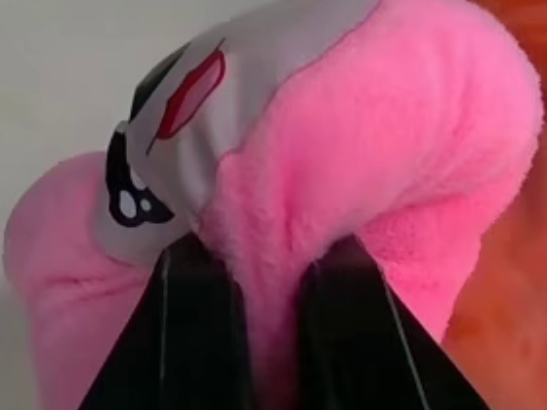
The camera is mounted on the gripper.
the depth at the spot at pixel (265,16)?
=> 0.092 m
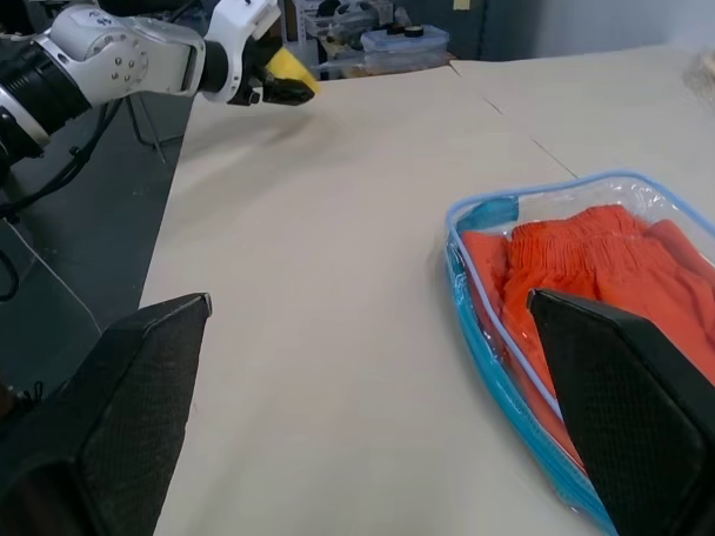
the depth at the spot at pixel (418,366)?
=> 0.271 m
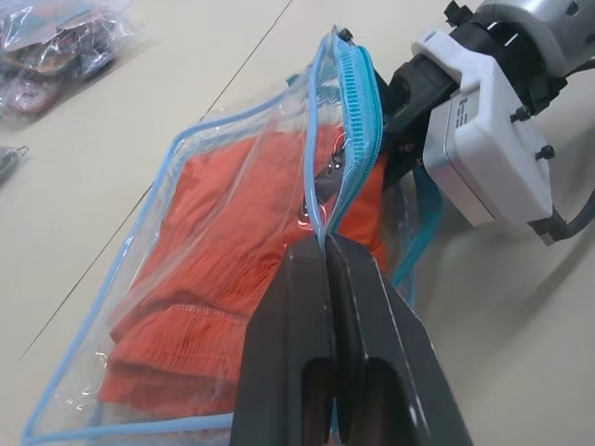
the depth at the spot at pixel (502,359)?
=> 0.159 m
